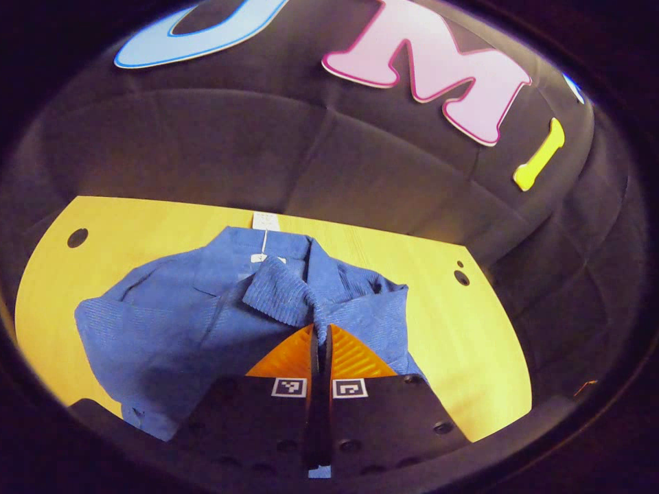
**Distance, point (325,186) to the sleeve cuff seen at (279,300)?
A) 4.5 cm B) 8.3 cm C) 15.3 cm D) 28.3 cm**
D) 28.3 cm

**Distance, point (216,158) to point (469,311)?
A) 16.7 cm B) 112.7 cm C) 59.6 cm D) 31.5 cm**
C) 59.6 cm

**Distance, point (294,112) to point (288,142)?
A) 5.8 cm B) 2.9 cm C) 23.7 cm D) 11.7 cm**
A) 5.8 cm

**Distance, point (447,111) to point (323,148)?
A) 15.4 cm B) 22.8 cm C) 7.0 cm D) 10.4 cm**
B) 22.8 cm

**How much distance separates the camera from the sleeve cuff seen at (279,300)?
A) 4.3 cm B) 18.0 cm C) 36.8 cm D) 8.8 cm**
B) 18.0 cm

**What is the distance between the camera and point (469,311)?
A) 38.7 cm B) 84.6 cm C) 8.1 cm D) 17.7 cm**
A) 38.7 cm

